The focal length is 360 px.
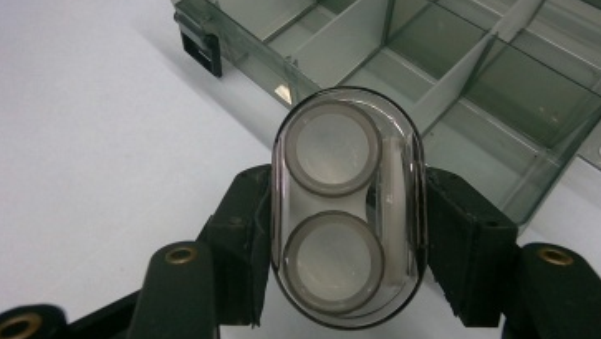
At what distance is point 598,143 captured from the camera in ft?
0.40

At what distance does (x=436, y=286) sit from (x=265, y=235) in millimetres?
88

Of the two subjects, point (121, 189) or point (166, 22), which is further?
point (166, 22)

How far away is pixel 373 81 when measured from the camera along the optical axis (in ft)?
0.59

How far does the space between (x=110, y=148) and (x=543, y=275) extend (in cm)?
17.8

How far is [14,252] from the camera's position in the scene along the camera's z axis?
0.511 ft

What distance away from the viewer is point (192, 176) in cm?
16.6

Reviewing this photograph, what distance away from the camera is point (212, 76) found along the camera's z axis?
190 mm

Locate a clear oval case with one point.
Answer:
(345,205)

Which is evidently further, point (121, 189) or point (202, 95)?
point (202, 95)

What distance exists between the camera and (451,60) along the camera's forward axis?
0.16m

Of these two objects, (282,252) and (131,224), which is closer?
(282,252)

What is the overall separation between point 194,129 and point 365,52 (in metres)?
0.09

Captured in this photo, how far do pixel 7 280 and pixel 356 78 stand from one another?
177 mm

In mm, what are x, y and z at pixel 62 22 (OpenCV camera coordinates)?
(-139, -86, 215)

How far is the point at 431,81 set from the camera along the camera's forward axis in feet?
0.59

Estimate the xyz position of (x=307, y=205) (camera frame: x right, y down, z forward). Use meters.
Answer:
(0.002, 0.009, 0.085)

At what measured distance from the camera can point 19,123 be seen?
18.5 centimetres
